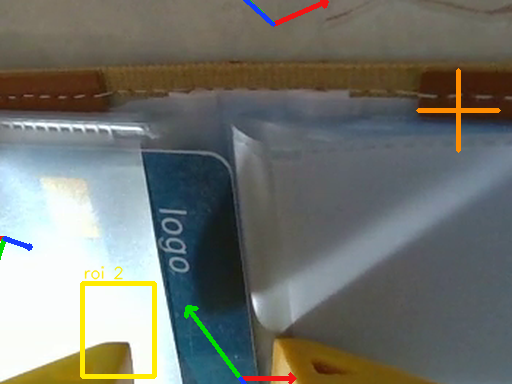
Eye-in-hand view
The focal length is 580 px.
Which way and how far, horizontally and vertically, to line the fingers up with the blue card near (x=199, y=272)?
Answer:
0 mm left, 17 mm up
